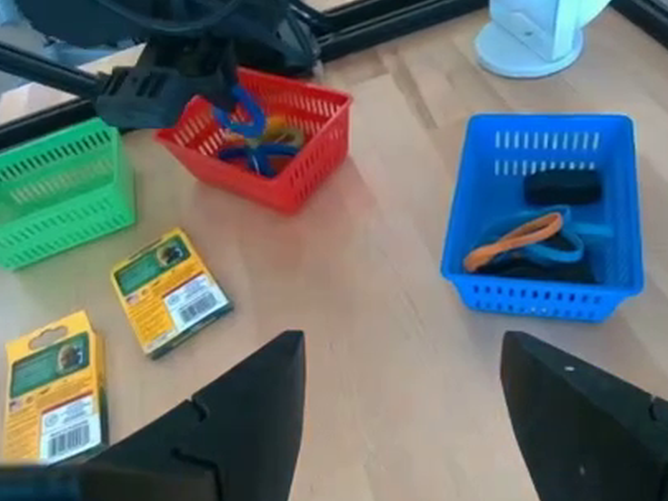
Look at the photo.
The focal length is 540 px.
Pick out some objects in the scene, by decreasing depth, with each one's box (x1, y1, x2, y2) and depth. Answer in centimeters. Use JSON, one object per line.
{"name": "blue-handled scissors", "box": [214, 86, 303, 178], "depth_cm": 48.6}
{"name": "red plastic basket", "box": [157, 69, 351, 214], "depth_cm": 48.4}
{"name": "yellow crayon box", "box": [112, 227, 233, 358], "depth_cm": 42.4}
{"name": "blue plastic basket", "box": [442, 115, 643, 321], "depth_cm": 41.8}
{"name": "black eraser", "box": [525, 170, 602, 206], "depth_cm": 40.0}
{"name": "yellow crayon box", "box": [3, 311, 107, 465], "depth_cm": 37.7}
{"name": "orange-handled scissors", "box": [463, 211, 564, 274], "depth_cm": 36.4}

